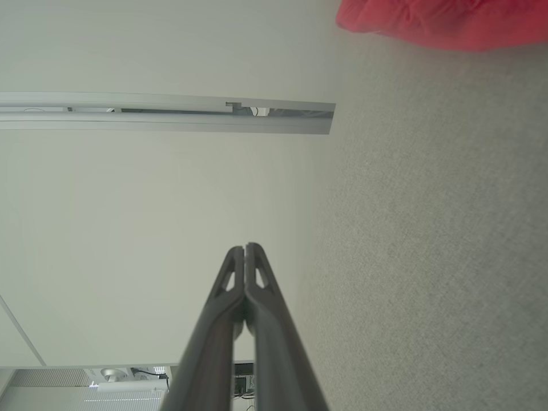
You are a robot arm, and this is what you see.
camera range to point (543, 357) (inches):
4.7
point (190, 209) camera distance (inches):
27.7
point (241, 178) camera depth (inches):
26.9
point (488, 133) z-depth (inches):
5.8
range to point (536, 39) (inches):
4.3
